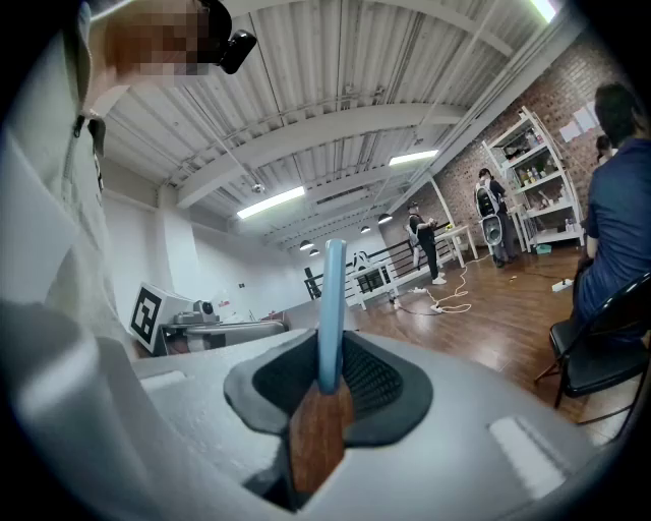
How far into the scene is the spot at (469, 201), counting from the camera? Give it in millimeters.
2835

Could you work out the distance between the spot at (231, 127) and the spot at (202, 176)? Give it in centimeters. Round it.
75

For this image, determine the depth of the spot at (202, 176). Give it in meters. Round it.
1.59

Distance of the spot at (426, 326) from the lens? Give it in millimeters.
1519

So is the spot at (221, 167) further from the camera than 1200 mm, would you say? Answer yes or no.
yes

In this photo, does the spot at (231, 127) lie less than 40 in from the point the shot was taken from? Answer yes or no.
no

